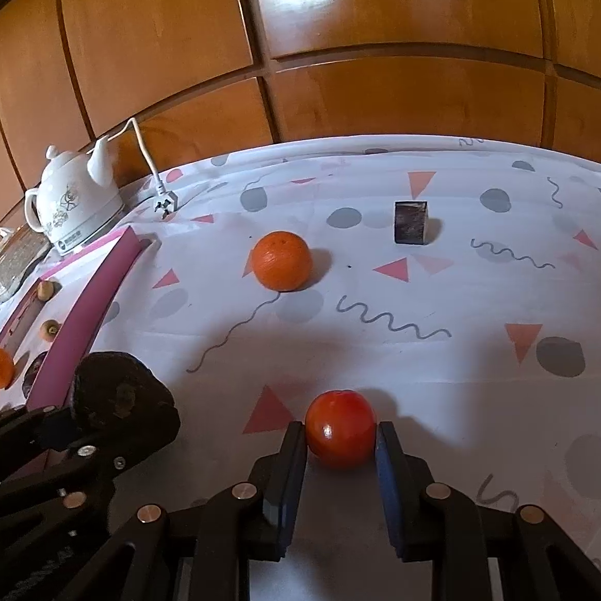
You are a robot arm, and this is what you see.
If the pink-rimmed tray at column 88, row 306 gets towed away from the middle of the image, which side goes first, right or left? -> left
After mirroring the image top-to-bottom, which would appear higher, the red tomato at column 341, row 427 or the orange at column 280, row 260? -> the red tomato
